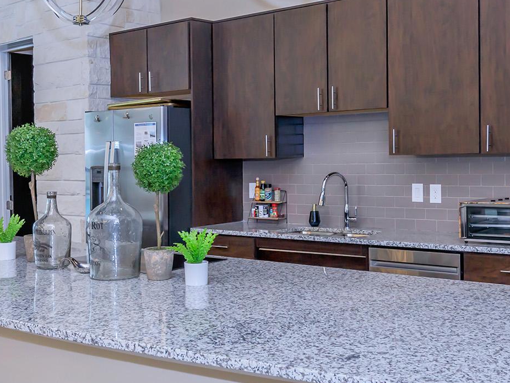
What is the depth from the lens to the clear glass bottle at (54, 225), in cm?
277.3
